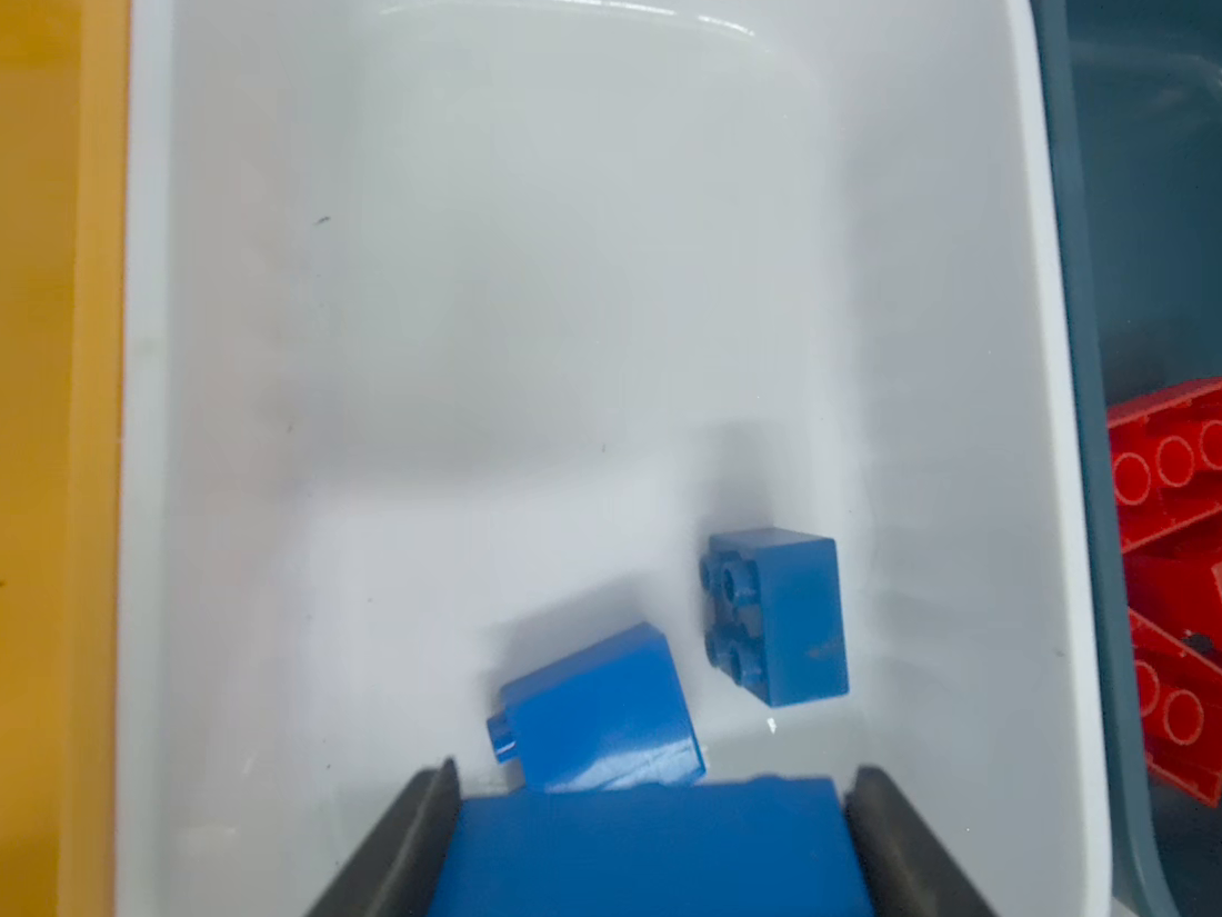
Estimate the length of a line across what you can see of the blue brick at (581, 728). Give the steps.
Actual span ≈ 4.2 cm
Opposite edges: (497, 754), (684, 697)
Apparent span = sqrt((684 - 497)^2 + (754 - 697)^2) = 195 px
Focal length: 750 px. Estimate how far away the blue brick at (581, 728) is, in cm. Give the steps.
Depth = focal length * actual span / apparent span = 750 * 4.2 / 195 = 16.2 cm
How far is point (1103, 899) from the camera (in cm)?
13.8
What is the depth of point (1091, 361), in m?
0.15
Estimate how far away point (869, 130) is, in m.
0.20
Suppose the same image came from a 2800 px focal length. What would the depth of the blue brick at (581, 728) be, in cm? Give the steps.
Depth = focal length * actual span / apparent span = 2800 * 4.2 / 195 = 60.3 cm
